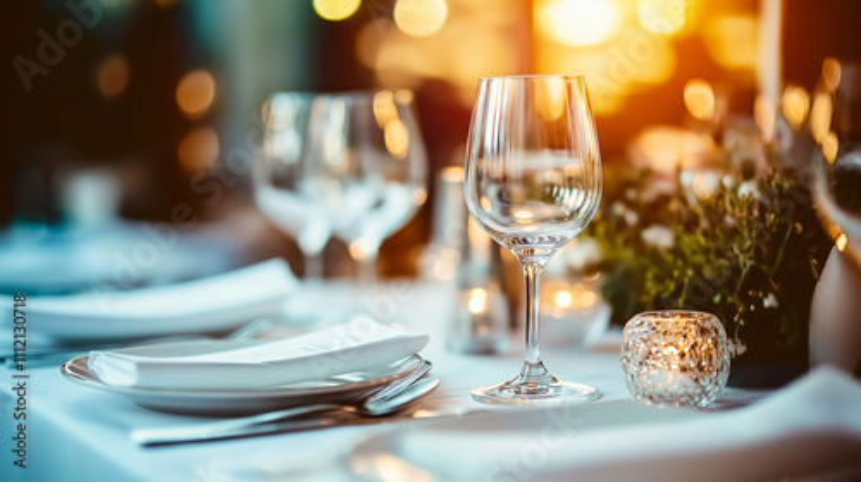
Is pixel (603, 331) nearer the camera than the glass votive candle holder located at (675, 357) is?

No.

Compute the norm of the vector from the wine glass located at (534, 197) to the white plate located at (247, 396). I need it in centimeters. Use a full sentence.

The vector from the wine glass located at (534, 197) to the white plate located at (247, 396) has a length of 23.6 cm.

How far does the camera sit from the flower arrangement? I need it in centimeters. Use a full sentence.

The distance from the camera to the flower arrangement comes out to 108.5 cm.

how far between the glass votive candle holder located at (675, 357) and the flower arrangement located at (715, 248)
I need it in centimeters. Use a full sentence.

The 3D distance between the glass votive candle holder located at (675, 357) and the flower arrangement located at (715, 248) comes to 12.4 cm.

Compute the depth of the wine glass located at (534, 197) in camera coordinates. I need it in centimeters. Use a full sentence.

In this image, the depth of the wine glass located at (534, 197) is roughly 101.8 cm.

